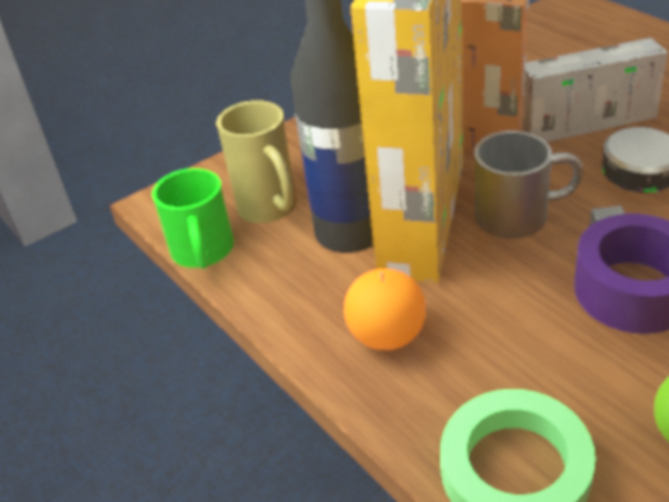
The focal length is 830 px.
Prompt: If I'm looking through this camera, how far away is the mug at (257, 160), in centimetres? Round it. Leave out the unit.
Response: 84

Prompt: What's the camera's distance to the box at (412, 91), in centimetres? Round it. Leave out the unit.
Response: 66

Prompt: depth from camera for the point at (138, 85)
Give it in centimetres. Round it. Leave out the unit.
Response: 269

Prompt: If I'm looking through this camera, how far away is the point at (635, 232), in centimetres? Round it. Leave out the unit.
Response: 76

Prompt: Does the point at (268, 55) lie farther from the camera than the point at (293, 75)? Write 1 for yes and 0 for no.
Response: 1

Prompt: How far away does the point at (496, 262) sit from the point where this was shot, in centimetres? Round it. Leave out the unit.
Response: 81

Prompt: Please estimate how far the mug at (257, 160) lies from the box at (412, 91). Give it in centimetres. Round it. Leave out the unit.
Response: 23

